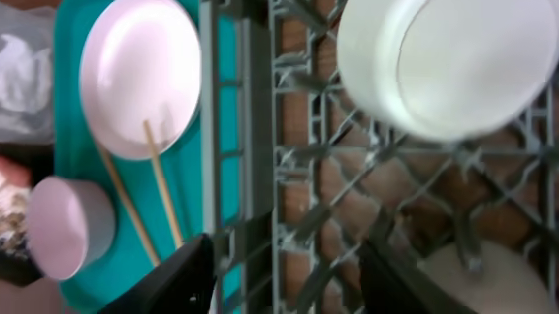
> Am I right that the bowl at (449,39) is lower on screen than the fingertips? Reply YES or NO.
NO
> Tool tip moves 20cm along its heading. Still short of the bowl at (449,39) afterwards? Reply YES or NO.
NO
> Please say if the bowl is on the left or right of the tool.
right
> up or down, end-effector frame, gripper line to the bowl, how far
4.8cm up
